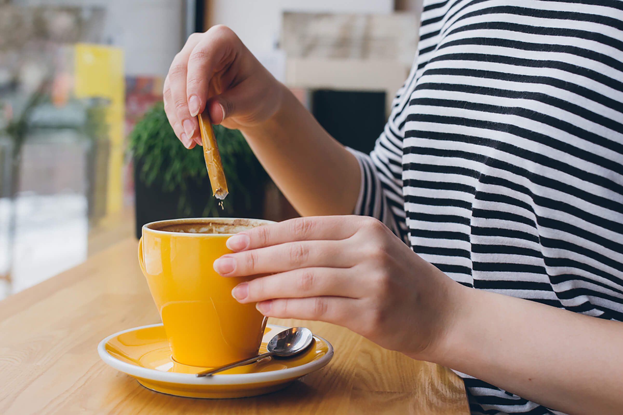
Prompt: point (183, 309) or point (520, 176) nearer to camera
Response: point (183, 309)

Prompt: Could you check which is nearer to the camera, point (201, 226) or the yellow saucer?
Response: yellow saucer

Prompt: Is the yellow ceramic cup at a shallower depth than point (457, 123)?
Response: Yep.

